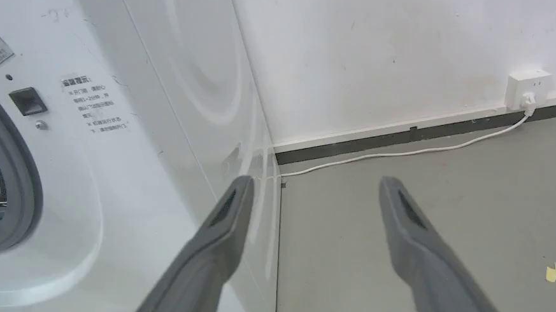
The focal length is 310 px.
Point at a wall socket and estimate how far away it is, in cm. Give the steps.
Pixel: (530, 88)
Edge pixels: (506, 90), (549, 90)
Size in the image = 549 − 506 = 43 px
Actual size ≈ 11.4 cm
Distance = focal length × actual size / size in the image = 310 × 11.4 / 43 = 82.2 cm
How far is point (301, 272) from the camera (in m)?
0.637
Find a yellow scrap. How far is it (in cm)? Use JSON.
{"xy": [552, 272], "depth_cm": 53.6}
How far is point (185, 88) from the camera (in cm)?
33.3
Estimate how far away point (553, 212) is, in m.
0.633
